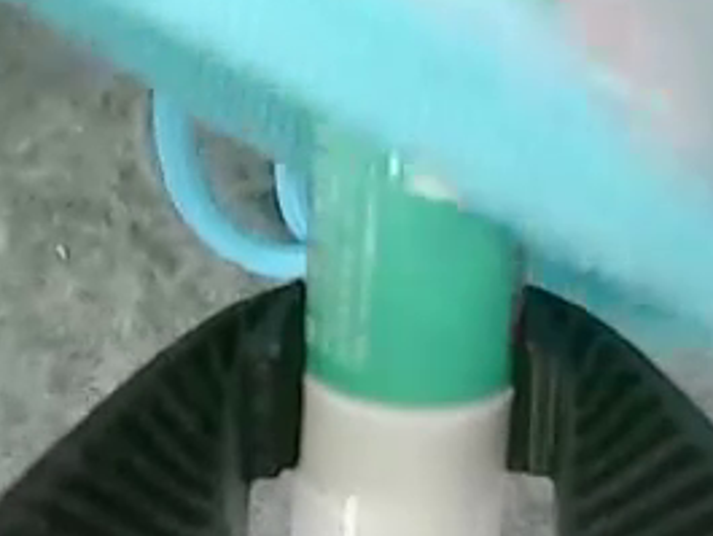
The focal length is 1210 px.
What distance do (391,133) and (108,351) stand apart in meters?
0.122

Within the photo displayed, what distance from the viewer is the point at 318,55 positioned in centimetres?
10.4

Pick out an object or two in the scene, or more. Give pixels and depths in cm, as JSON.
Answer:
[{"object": "green glue stick", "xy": [399, 294], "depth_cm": 11.9}]

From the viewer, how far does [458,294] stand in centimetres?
11.9

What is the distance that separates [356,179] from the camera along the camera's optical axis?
11.8 cm

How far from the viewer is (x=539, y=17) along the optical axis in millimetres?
110

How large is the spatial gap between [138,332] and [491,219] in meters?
0.111

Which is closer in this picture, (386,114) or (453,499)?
(386,114)

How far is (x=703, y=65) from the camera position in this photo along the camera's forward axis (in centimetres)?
18.9

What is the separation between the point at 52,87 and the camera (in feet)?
0.650

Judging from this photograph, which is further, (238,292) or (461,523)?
(238,292)

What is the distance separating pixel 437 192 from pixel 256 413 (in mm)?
27

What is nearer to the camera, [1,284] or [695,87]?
[695,87]

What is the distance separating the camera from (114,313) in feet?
0.704

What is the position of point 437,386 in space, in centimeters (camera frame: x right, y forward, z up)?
(0.8, 12.1, -1.2)

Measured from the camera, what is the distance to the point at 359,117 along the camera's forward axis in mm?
106

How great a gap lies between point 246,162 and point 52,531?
11.1cm

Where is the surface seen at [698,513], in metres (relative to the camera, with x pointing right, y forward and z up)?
(0.028, 0.099, -0.020)
